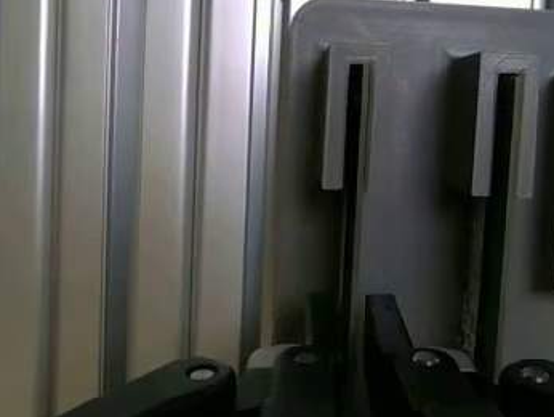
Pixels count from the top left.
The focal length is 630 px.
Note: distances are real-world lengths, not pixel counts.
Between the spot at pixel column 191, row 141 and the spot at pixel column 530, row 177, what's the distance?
0.09 m or so.
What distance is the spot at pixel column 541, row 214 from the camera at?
Somewhere near 0.17 m.
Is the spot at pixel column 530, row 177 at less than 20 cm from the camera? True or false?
True.
